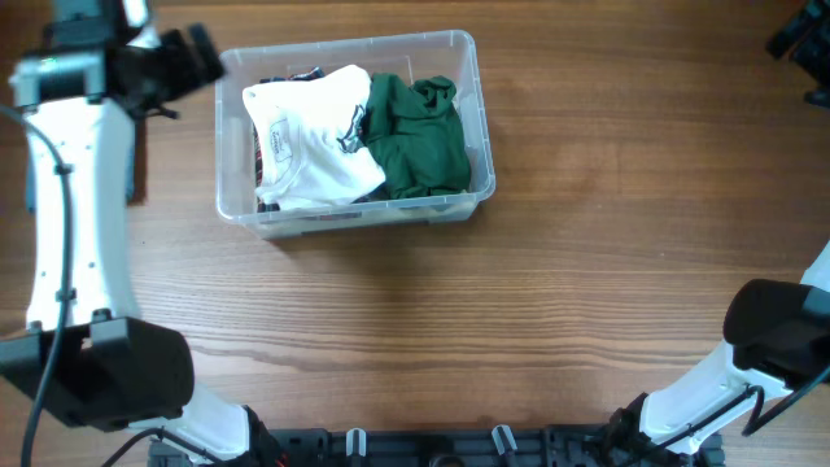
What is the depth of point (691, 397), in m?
0.595
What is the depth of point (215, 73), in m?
0.658
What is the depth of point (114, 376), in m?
0.454
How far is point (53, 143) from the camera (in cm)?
44.5
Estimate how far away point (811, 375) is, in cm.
49.2
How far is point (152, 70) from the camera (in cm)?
58.7
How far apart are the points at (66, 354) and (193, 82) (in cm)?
31.6
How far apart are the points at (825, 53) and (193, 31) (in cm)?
65.9
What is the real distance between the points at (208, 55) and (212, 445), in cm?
41.7
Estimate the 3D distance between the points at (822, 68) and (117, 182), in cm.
67.2
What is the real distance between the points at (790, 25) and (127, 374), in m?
0.696
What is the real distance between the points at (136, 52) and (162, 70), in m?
0.035
